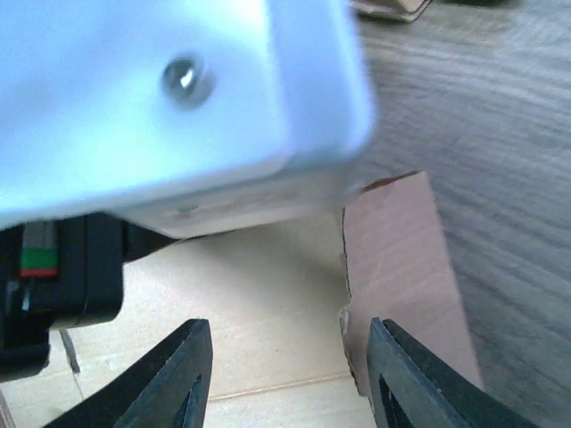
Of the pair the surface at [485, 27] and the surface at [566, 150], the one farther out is the surface at [485, 27].
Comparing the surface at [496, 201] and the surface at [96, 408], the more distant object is the surface at [496, 201].
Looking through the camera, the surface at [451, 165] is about 208 millimetres away.
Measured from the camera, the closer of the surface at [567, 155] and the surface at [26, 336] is the surface at [26, 336].
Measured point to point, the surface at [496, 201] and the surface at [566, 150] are 48 millimetres apart.
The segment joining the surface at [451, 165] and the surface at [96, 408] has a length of 211 millimetres.
